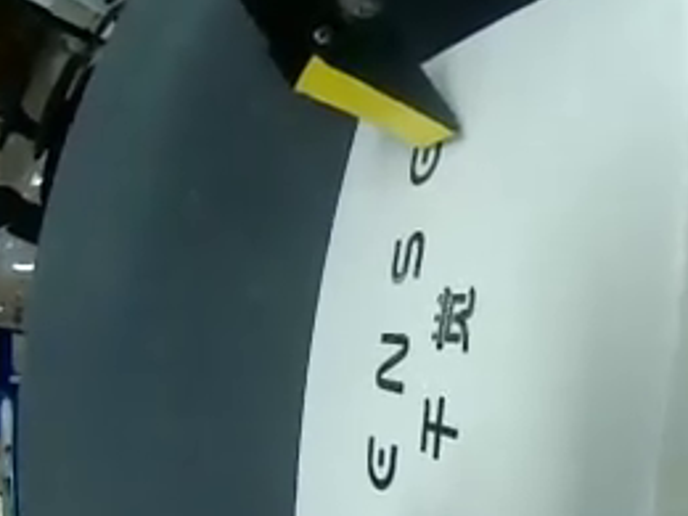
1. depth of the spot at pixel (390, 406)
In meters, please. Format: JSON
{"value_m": 0.140}
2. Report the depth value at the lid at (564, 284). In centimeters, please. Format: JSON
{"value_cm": 9.7}
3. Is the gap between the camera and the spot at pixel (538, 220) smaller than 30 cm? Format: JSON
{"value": true}
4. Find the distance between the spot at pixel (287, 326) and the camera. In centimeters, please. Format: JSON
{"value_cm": 26.5}
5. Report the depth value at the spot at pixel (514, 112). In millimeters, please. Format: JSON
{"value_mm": 122}
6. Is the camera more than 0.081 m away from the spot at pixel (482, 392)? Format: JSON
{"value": true}
